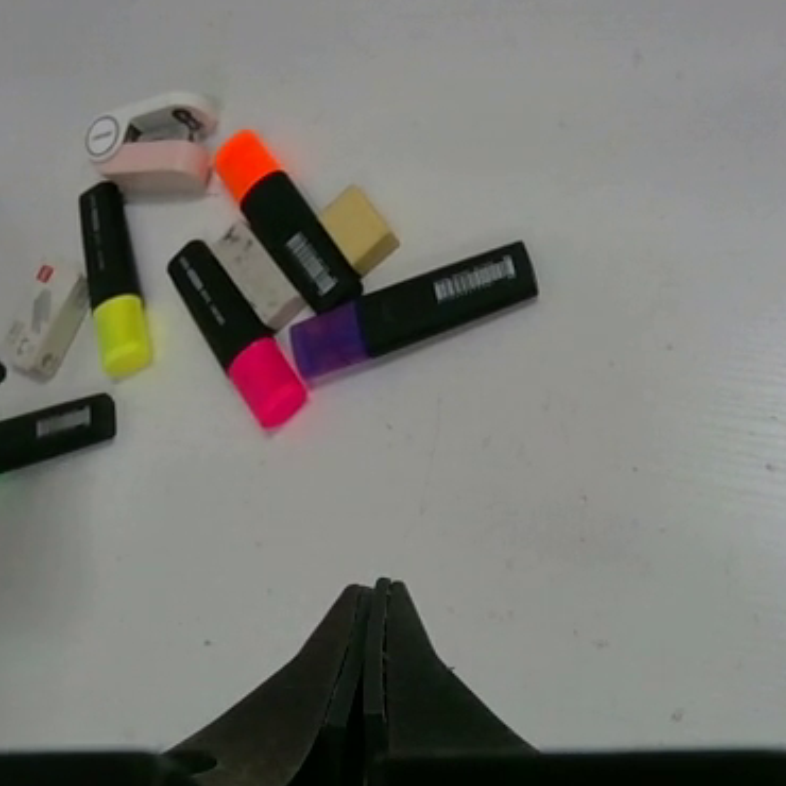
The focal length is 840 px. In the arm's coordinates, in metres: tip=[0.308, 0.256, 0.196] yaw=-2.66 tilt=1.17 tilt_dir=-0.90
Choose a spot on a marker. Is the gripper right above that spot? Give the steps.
Marker: pixel (481, 285)
Spot straight below the gripper: (589, 657)
Offset right in the image ≈ -0.029 m
Offset up in the image ≈ 0.143 m
Image right, in the arm's axes = (cos(yaw), sin(yaw)) = (cos(-2.66), sin(-2.66)) = (-0.886, -0.463)
Image up, in the arm's axes = (-sin(yaw), cos(yaw)) = (0.463, -0.886)
Move = offset right × image right + offset up × image up = -0.029 × (-0.886, -0.463) + 0.143 × (0.463, -0.886) = (0.092, -0.113) m
Goal = tip + move = (0.308, 0.256) + (0.092, -0.113) = (0.400, 0.143) m
Distance to move = √(0.092² + (-0.113)²) = 0.146 m
Lined up (within 0.02 m)? 0.146 ≥ 0.02, so no
